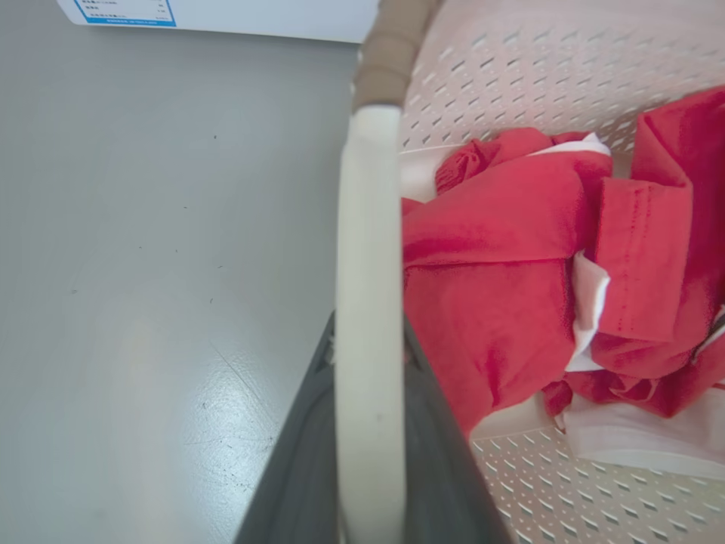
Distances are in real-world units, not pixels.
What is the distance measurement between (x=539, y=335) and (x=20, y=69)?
0.340 m

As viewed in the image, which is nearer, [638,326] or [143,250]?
[638,326]

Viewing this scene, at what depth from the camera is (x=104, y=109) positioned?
224mm

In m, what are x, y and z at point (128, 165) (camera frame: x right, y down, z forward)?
(-0.141, -0.064, 0.221)

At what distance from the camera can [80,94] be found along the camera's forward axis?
225 millimetres

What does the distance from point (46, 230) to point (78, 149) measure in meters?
0.052

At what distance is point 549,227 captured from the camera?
15.1cm

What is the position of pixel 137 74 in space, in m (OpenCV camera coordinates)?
(-0.140, -0.123, 0.227)

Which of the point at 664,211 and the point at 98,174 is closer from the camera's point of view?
the point at 664,211

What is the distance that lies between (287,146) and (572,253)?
0.168 meters

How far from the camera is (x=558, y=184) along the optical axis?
15.5 cm

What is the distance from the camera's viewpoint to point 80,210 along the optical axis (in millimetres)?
215

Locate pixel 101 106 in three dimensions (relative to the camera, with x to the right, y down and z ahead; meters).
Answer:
(-0.161, -0.102, 0.224)

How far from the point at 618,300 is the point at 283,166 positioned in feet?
0.618

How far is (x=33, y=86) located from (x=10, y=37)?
4.5 centimetres

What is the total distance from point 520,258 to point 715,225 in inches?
4.11

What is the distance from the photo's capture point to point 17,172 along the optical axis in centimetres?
21.4

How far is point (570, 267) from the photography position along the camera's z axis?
0.516 feet

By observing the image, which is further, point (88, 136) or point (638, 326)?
point (88, 136)

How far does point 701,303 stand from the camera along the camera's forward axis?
16.2 cm

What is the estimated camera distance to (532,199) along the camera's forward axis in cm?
15.1
